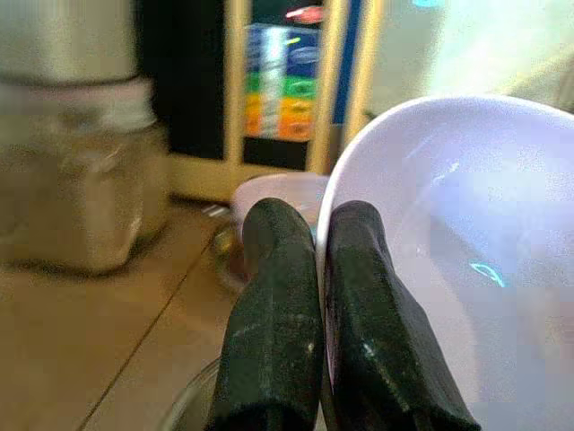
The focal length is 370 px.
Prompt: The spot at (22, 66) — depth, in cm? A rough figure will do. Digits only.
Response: 22

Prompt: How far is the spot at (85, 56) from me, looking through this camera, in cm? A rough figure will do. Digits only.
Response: 23

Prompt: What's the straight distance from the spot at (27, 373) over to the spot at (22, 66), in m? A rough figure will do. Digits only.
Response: 0.18

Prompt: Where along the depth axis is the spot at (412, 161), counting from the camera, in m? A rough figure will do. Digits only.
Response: 0.13

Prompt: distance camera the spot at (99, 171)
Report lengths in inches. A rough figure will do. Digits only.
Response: 10

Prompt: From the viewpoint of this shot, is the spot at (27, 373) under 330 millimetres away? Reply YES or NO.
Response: YES

